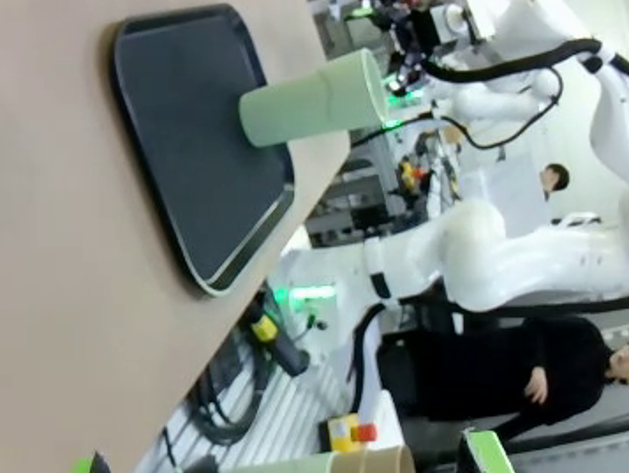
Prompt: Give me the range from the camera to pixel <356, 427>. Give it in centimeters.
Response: 117 cm

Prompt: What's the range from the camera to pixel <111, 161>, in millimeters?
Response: 480 mm

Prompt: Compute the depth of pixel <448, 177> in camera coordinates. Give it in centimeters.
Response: 288 cm

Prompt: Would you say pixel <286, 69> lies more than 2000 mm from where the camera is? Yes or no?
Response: no

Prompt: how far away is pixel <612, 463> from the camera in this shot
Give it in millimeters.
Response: 3300 mm

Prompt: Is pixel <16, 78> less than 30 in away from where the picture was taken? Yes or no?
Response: yes

